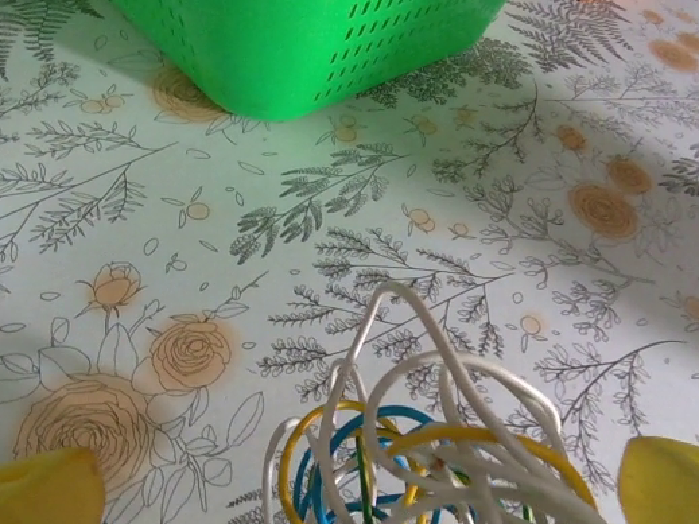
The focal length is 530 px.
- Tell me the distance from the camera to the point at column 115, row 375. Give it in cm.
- 17.2 cm, roughly.
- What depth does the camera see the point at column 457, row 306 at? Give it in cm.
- Maybe 22.0 cm.
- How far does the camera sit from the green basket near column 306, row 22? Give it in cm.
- About 19.8 cm from the camera.
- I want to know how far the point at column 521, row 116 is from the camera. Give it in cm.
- Approximately 31.2 cm.
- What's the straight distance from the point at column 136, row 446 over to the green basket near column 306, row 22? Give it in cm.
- I'd say 16.0 cm.
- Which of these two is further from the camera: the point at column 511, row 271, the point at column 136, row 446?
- The more distant is the point at column 511, row 271.
